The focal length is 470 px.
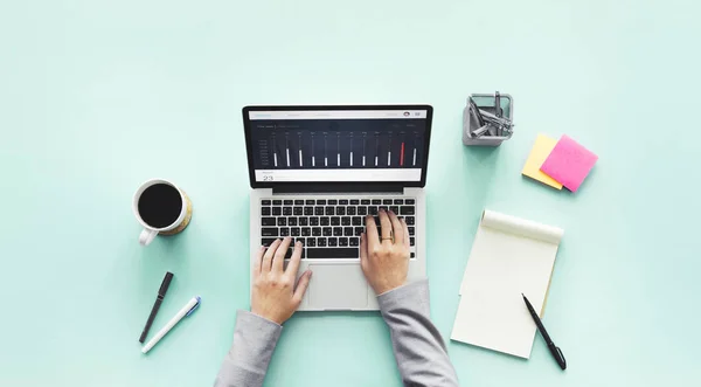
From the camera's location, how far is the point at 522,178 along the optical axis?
1018mm

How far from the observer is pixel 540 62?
1.03m

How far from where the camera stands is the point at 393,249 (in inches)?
36.7

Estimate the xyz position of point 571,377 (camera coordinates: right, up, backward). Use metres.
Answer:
(0.46, -0.38, -0.98)

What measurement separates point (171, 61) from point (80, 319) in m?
0.58

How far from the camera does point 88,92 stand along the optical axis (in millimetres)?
1033

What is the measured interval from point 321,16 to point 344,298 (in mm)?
610

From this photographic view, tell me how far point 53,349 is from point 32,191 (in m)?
0.34

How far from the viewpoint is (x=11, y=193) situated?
102 centimetres

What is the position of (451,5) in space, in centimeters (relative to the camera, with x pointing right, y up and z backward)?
(22, 41, -104)

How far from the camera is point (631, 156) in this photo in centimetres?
102

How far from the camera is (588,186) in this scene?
40.0 inches

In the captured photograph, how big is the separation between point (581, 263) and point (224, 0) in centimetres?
96

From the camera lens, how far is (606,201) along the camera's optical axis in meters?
1.01

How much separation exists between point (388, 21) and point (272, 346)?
73 cm

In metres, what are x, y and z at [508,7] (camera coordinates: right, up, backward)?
(0.35, 0.41, -1.04)

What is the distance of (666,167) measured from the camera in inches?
40.3

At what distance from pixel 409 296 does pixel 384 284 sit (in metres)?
0.05
